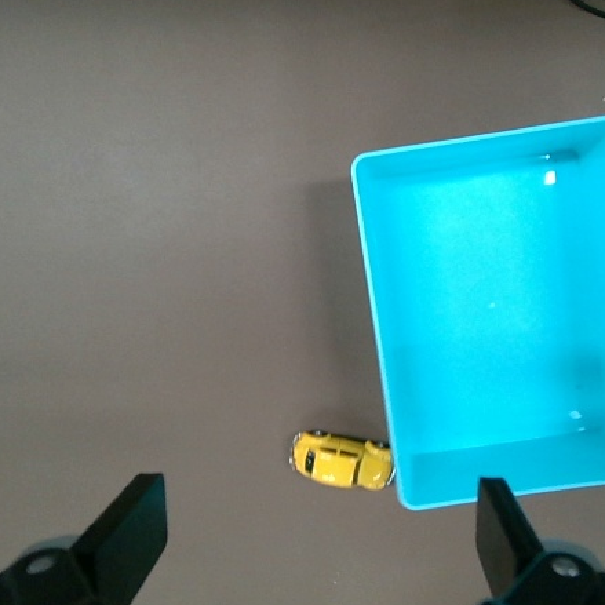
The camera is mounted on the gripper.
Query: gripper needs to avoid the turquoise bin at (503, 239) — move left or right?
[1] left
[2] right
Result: [1] left
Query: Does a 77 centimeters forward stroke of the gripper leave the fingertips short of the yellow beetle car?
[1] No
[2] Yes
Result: [1] No
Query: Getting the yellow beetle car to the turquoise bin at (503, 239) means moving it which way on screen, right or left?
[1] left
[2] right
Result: [2] right
